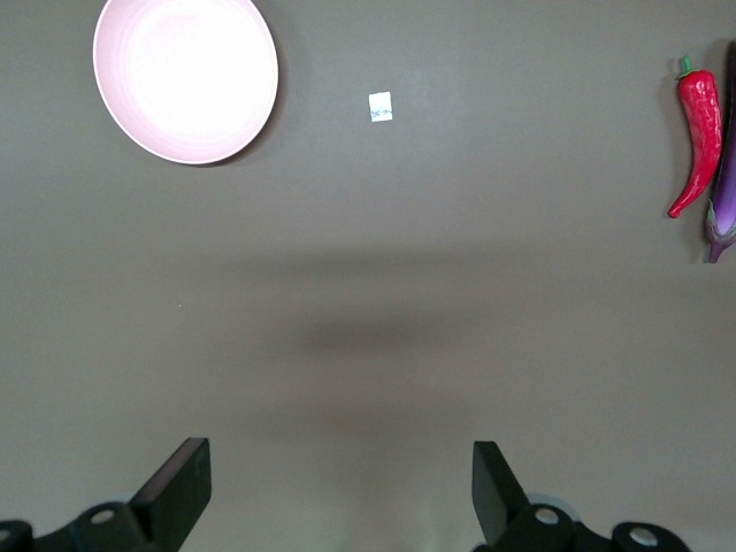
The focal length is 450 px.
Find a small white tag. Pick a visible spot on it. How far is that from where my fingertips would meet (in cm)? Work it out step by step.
Where the fingertips would meet: pixel (343, 449), depth ≈ 16.4 cm
Small white tag: pixel (382, 107), depth ≈ 50.6 cm
Forward = object depth - fingertip depth = 50.6 - 16.4 = 34.2 cm
Right of the fingertips ≈ 2.3 cm
Down from the fingertips ≈ -26.0 cm
Distance = √(forward² + right² + down²) = √(34.2² + 2.3² + (-26.0)²) = 43.0 cm
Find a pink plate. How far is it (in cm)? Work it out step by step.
Pixel: (185, 77)
Edges: (97, 82), (277, 82)
Size in pixels = 277 - 97 = 180 px
Physical size ≈ 19.8 cm
Depth = focal length · physical size / size in pixels = 450 · 19.8 / 180 = 49.5 cm
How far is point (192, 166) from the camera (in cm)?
52.3
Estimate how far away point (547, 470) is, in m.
0.62
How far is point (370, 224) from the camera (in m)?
0.54
